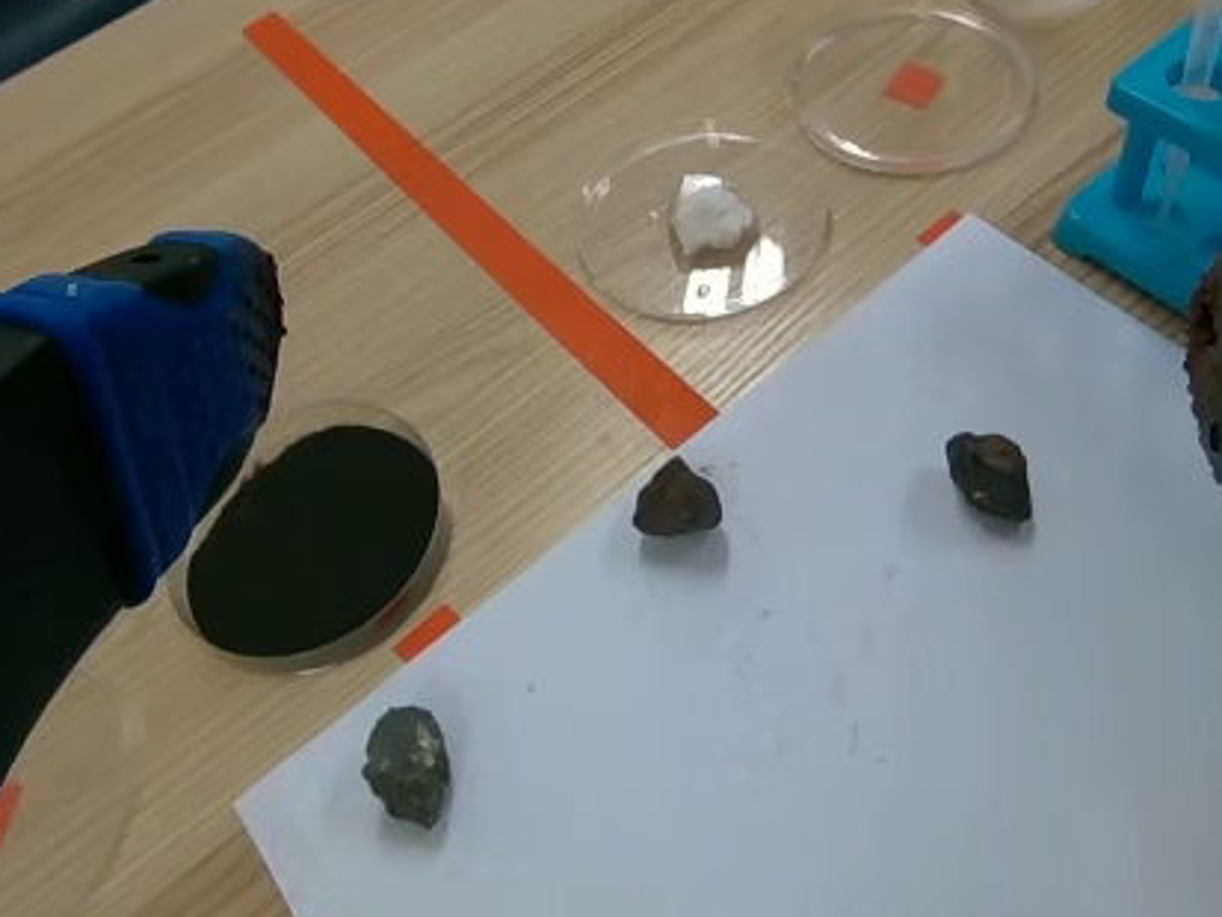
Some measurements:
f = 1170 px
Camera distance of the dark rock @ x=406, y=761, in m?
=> 0.293
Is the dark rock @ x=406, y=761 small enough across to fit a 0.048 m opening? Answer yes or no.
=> yes
